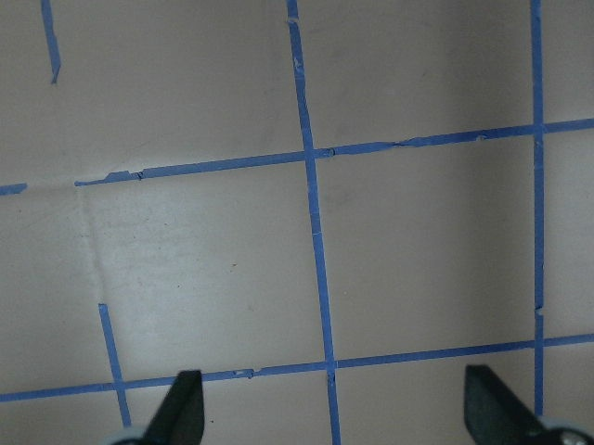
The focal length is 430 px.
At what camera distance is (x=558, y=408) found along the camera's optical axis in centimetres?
50.7

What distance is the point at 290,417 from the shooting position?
1.677ft

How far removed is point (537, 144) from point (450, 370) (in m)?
0.268

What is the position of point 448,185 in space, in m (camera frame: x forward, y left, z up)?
(0.458, -0.159, 0.039)

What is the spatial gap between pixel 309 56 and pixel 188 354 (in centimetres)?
35.3

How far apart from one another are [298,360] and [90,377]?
24.3 cm

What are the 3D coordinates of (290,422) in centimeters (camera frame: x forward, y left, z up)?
(51.2, 1.0, -23.7)

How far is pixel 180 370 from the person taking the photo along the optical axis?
50.0 cm

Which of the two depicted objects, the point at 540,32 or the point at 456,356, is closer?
the point at 540,32

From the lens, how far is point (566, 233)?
0.467 m

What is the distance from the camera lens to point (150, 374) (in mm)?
501

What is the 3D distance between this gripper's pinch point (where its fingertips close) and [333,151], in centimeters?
32.1

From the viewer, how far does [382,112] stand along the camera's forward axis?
44.4 cm

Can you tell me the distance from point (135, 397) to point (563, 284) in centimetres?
50.5

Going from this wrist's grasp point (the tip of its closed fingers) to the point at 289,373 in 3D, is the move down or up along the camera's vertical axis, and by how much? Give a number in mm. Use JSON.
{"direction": "down", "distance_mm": 117}

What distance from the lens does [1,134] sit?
17.71 inches

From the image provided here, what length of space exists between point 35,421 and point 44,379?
2.29 inches

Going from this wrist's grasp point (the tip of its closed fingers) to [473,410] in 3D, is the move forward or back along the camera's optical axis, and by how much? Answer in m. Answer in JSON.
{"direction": "back", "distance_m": 0.023}

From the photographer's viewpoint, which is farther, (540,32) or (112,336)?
(112,336)

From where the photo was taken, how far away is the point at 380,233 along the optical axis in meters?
0.468

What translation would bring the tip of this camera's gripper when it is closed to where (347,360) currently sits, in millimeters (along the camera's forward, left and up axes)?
(336, -44, -101)

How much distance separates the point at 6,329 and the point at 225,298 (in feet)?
0.834

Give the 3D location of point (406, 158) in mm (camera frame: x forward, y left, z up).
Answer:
(452, -113, 68)

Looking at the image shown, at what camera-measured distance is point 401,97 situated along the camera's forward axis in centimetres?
44.1

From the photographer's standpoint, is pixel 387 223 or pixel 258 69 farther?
pixel 387 223
